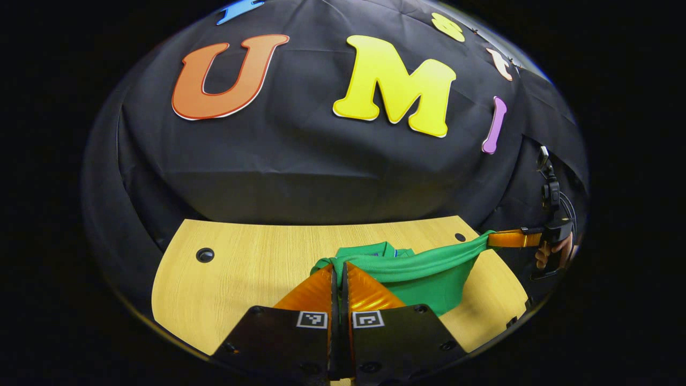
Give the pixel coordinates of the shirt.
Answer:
[429, 279]

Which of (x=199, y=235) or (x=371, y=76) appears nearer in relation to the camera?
(x=371, y=76)

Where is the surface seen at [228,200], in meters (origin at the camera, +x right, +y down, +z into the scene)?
(-0.305, 0.017, 0.391)

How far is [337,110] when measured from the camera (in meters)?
0.344

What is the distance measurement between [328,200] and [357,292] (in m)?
0.376

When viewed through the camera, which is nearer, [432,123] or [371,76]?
[371,76]

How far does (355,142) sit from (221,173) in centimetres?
34.2

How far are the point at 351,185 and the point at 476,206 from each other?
656 millimetres

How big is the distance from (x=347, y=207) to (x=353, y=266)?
0.357 m

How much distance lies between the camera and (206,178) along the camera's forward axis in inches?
13.32

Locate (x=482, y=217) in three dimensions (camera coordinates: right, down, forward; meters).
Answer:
(0.782, 0.139, 0.706)

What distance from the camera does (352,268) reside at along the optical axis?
5.26 inches

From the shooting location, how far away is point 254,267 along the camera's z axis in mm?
318

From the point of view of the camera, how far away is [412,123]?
15.13 inches

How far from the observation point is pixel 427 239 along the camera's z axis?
19.53 inches

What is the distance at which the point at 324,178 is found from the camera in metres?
0.423

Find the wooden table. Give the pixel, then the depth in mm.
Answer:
(240, 257), 332 mm

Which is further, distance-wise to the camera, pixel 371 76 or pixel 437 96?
pixel 437 96

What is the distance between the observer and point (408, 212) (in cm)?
56.8
